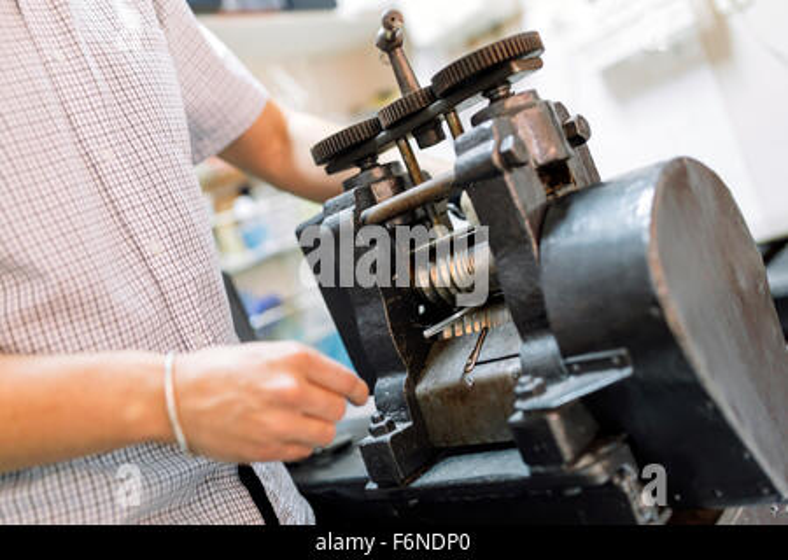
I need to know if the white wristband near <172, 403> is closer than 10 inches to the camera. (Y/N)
N
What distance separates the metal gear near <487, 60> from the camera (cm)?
68.9 centimeters
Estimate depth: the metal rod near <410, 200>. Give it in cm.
74.0 centimeters
